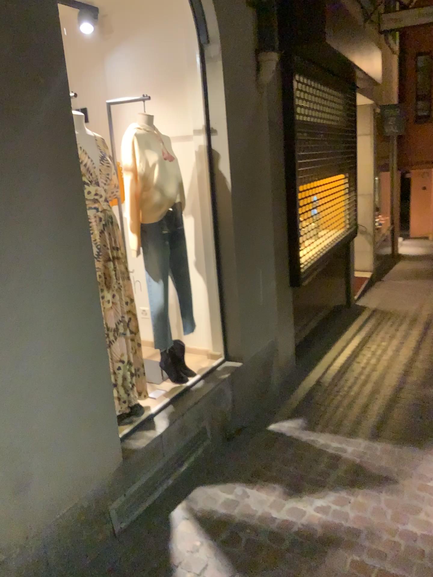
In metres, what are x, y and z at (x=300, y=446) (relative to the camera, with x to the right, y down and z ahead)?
(0.53, 1.03, 3.04)

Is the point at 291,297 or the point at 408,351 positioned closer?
the point at 291,297

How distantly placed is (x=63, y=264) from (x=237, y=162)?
5.25 ft

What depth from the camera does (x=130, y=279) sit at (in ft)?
8.96

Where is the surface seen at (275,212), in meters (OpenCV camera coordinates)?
(0.46, -0.54, 3.74)

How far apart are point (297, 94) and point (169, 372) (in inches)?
98.8

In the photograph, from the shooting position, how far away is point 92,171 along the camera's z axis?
7.90ft

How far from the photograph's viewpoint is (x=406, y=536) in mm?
2230

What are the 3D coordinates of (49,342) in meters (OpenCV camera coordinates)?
(-0.65, 0.24, 1.88)

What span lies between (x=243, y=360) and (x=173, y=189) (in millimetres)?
1313

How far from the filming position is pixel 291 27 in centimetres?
348

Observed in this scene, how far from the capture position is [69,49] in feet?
11.4

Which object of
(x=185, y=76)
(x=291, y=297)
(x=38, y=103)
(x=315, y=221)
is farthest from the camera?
(x=315, y=221)

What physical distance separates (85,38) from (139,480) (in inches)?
115

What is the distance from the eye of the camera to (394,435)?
10.4 feet

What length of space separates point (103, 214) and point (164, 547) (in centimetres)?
162

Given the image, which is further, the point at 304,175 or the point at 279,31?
the point at 304,175

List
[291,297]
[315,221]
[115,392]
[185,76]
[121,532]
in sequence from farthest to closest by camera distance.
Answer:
[315,221]
[291,297]
[185,76]
[115,392]
[121,532]

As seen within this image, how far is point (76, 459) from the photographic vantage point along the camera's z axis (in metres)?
2.05

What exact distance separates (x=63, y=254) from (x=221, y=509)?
58.7 inches

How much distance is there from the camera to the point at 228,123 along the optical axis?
9.80ft

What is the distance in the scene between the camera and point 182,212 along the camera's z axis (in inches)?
126

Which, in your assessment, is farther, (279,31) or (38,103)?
(279,31)
